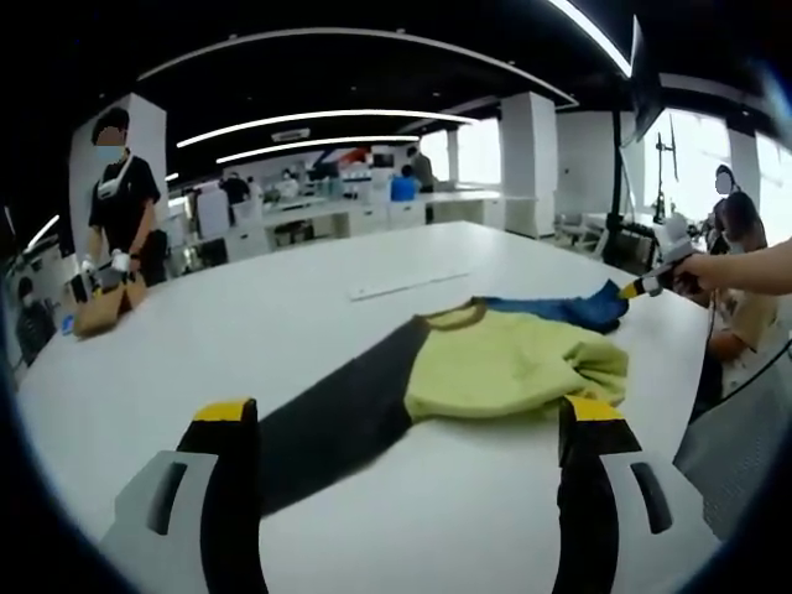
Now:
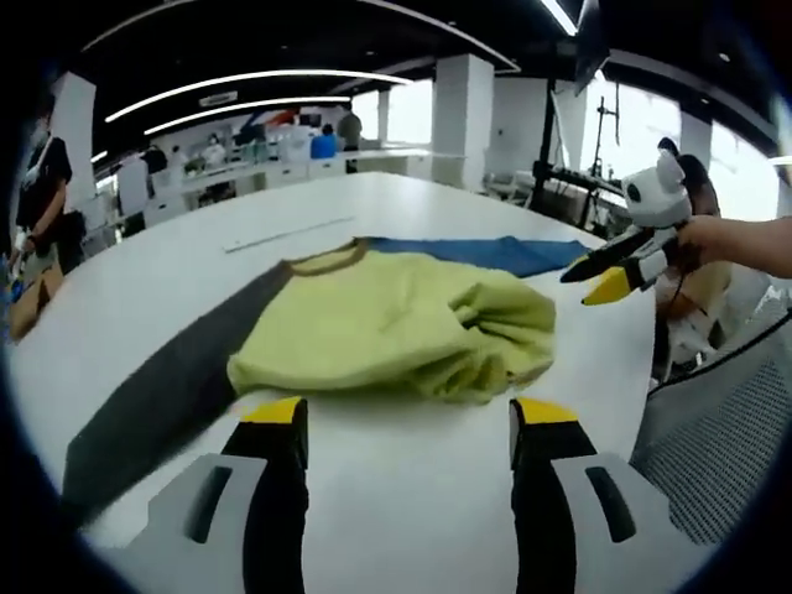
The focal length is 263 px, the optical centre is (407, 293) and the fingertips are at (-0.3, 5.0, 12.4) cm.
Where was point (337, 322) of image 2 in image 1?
[481, 369]
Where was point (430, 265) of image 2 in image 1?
[538, 324]
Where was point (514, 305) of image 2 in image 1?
[603, 357]
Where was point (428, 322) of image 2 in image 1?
[549, 370]
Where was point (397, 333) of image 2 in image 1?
[528, 378]
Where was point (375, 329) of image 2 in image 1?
[510, 375]
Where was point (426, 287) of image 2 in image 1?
[540, 343]
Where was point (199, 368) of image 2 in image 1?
[376, 399]
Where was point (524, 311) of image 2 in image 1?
[608, 361]
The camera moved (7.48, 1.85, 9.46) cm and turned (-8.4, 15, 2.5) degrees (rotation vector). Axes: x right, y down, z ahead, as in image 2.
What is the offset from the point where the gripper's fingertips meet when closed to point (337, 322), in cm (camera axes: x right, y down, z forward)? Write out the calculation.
Match in image 1: (481, 369)
Lens distortion: too large to triangulate
Estimated depth ≈ 23.2 cm
Right of the camera ≈ -6.3 cm
Down from the camera ≈ 2.7 cm
From the fingertips = (right, down, depth) - fingertips = (-6.3, 2.7, 23.2) - (-0.3, 5.0, 12.4) = (-6.0, -2.3, 10.8) cm
If I closed now, would that point be between the fingertips? no
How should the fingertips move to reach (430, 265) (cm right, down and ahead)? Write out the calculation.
Match in image 1: (538, 324)
Lens distortion: too large to triangulate
Estimated depth ≈ 33.0 cm
Right of the camera = (x - centre x) · depth / focal length = (430 - 407) · 33.0 / 263 = 2.9 cm
Down from the camera = (y - centre y) · depth / focal length = (265 - 293) · 33.0 / 263 = -3.5 cm
From the fingertips = (right, down, depth) - fingertips = (2.9, -3.5, 33.0) - (-0.3, 5.0, 12.4) = (3.2, -8.5, 20.6) cm
If I closed now, would that point be between the fingertips? no
